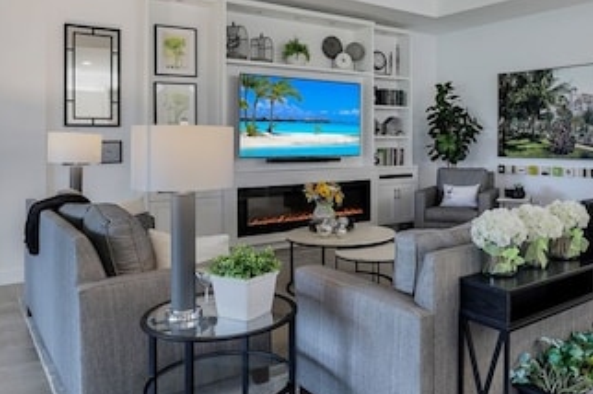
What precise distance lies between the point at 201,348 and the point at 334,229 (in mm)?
1814

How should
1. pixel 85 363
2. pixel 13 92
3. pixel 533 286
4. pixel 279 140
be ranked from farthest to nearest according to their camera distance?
pixel 279 140 > pixel 13 92 > pixel 85 363 > pixel 533 286

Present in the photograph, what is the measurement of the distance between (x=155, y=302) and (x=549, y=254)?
176 cm

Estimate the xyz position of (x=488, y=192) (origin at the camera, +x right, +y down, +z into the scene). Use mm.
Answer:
(2258, -53, 6204)

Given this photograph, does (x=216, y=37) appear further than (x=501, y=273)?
Yes

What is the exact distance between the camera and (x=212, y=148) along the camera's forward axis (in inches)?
85.4

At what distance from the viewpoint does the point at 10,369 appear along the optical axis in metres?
3.43

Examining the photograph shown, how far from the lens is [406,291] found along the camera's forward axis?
7.05 feet

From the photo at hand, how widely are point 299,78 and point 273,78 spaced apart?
1.04ft

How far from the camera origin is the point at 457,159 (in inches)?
280

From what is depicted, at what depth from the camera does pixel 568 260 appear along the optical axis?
87.0 inches

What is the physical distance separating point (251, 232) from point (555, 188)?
140 inches

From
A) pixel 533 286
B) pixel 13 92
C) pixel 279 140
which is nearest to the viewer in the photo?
pixel 533 286

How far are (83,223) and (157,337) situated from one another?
1.18 meters

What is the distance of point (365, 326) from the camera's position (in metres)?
2.19

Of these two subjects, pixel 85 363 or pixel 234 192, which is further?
pixel 234 192

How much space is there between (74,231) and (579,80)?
5.29 m

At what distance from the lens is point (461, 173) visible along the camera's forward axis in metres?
6.42

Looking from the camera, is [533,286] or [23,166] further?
[23,166]

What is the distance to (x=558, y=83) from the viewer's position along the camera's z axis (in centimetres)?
596

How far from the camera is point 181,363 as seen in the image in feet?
8.68

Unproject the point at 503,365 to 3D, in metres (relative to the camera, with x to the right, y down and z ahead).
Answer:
(0.77, 0.62, 2.01)

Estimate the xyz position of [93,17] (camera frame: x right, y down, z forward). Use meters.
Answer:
(-1.86, -1.71, 5.51)
